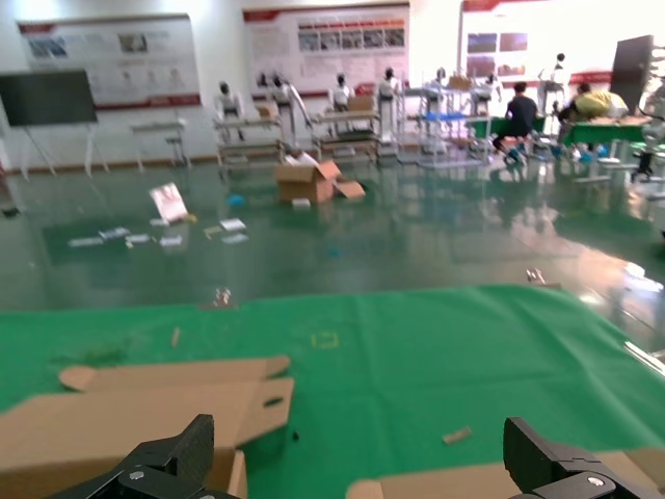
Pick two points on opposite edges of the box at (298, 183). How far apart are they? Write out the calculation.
True span ≈ 59.2 cm
Opposite edges: (278, 185), (333, 181)
Span in pixels = √((333 − 278)² + (185 − 181)²) = 55 px
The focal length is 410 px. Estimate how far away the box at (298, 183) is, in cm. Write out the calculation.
Depth = focal length × true span / span in pixels = 410 × 59.2 / 55 = 441.3 cm
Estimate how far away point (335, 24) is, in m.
6.455
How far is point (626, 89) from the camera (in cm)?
534.6
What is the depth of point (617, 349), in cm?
55.0
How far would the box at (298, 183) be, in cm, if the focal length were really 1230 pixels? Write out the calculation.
Depth = focal length × true span / span in pixels = 1230 × 59.2 / 55 = 1323.9 cm
